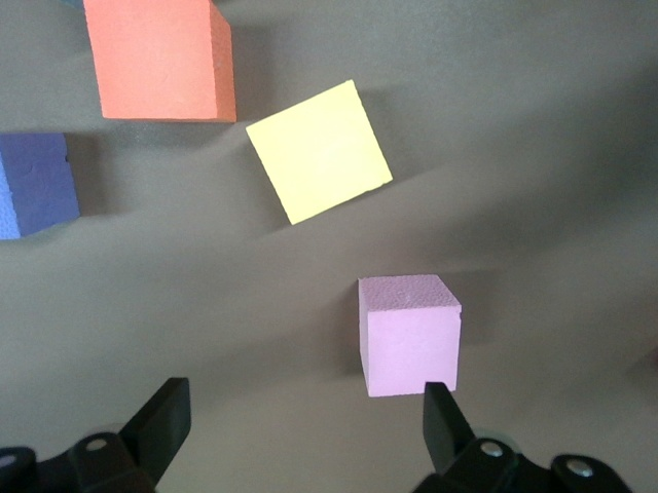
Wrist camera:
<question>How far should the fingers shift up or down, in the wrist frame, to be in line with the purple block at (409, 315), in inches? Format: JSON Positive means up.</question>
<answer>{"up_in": 0.5}</answer>
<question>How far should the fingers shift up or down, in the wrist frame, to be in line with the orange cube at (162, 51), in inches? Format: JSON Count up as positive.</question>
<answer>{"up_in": 6.3}</answer>
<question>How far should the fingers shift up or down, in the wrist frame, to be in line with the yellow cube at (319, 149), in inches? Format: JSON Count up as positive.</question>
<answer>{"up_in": 4.5}</answer>
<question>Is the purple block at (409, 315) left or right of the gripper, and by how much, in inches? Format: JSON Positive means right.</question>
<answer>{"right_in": 2.3}</answer>
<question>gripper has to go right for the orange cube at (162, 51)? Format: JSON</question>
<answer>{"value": false}</answer>
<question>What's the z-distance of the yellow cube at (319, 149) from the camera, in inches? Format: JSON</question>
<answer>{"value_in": 8.7}</answer>
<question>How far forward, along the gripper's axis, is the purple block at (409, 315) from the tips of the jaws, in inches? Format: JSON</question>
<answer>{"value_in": 3.5}</answer>
